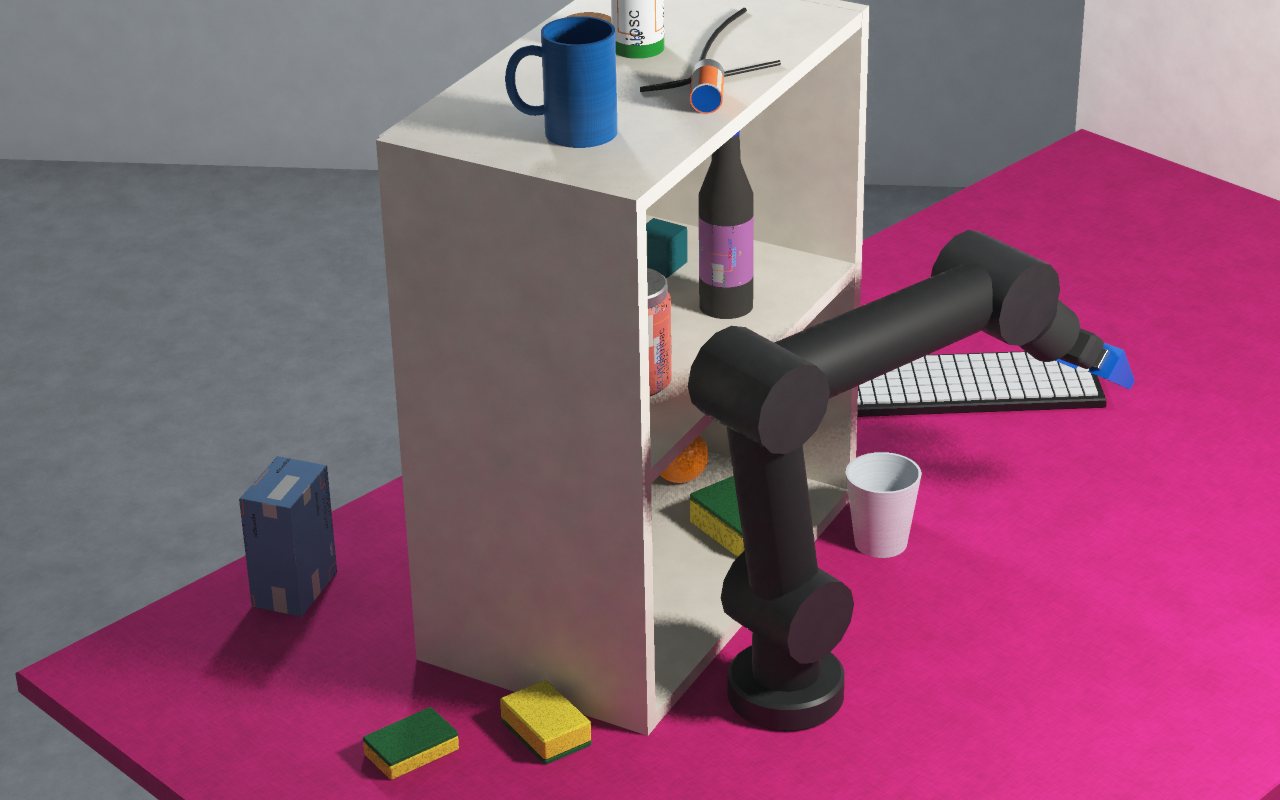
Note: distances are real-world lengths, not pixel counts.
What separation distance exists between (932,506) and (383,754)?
31.05 inches

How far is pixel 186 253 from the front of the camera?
5.549m

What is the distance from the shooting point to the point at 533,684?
281.3 centimetres

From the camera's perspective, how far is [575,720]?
2.736 metres

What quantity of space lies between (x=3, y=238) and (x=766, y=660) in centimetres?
330.2

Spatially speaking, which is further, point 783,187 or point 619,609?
point 783,187

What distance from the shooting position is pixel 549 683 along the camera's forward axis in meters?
2.792

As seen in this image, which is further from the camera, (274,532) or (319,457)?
(319,457)

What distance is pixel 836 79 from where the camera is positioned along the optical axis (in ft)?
9.411

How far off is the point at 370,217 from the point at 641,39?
3.030m

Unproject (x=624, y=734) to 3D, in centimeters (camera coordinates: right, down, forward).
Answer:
(-1.7, 35.6, 276.6)

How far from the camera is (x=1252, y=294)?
3.564 meters

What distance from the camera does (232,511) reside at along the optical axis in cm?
469.0

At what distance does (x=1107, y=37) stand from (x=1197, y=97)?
174 mm

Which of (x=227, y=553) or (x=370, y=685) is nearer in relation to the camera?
(x=370, y=685)

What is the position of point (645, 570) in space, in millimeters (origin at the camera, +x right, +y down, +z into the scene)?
(6, 174, 2655)

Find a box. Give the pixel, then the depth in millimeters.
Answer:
(288, 535), 2903 millimeters

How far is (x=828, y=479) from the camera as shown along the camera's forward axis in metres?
3.140
